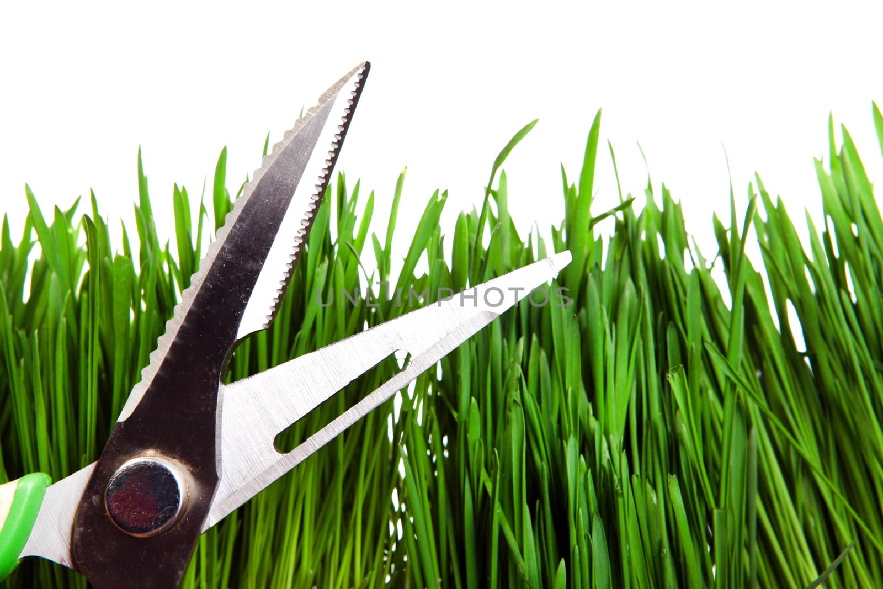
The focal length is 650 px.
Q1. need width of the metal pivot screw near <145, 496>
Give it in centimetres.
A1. Roughly 1.3 centimetres.

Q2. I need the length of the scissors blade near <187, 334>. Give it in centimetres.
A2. Roughly 9.1 centimetres.

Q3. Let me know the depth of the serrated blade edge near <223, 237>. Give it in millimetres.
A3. Roughly 104 millimetres.

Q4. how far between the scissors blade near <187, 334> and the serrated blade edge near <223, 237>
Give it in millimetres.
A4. Roughly 16 millimetres.

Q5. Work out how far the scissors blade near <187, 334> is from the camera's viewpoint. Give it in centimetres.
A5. Roughly 10.2 centimetres.

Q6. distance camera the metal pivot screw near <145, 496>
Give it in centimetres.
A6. Roughly 10.0 centimetres.

